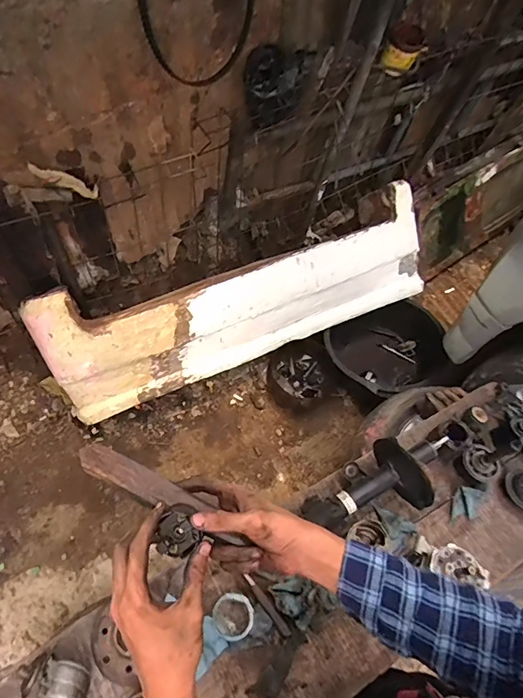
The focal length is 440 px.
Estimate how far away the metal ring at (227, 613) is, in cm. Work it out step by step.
Edge pixels: (232, 592), (232, 642)
Real span ≈ 9.2 cm
Apparent span = 642 − 592 = 50 px
Depth = focal length × real span ÷ apparent span = 440 × 9.2 ÷ 50 = 81.0 cm
